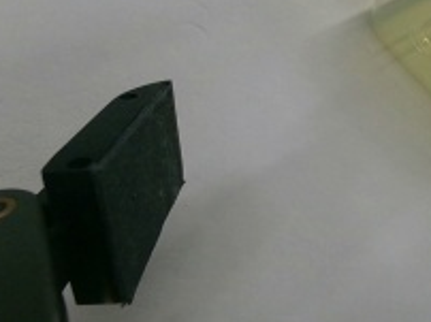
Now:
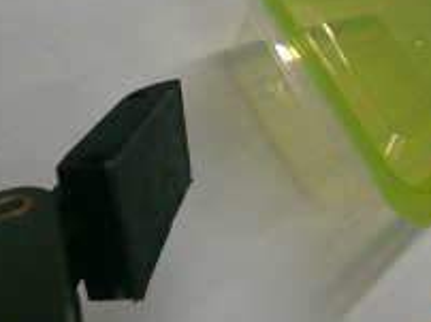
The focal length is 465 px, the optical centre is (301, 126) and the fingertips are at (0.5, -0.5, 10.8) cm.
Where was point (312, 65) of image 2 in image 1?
out of view
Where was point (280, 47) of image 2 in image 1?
out of view
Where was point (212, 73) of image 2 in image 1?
[354, 35]
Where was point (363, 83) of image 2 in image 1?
out of view
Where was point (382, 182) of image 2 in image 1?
out of view
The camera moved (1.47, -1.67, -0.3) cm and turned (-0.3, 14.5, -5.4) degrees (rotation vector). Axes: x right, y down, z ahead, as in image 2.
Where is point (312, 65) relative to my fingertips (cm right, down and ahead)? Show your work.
Same point in image 1: out of view, so can't triangulate
Estimated depth ≈ 14.8 cm
Right of the camera = (x - centre x) * depth / focal length = (312 - 301) * 14.8 / 465 = 0.4 cm
Down from the camera = (y - centre y) * depth / focal length = (65 - 126) * 14.8 / 465 = -1.9 cm
Offset = (right, down, depth) - fingertips = (0.4, -1.9, 14.8) - (0.5, -0.5, 10.8) = (-0.1, -1.4, 4.0) cm
Is that point where the fingertips would close? no
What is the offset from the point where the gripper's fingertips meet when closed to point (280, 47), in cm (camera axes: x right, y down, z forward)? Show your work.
Same point in image 1: out of view, so can't triangulate
Estimated depth ≈ 15.4 cm
Right of the camera = (x - centre x) * depth / focal length = (280 - 301) * 15.4 / 465 = -0.7 cm
Down from the camera = (y - centre y) * depth / focal length = (47 - 126) * 15.4 / 465 = -2.6 cm
Offset = (right, down, depth) - fingertips = (-0.7, -2.6, 15.4) - (0.5, -0.5, 10.8) = (-1.2, -2.1, 4.6) cm
Is that point where the fingertips would close? no
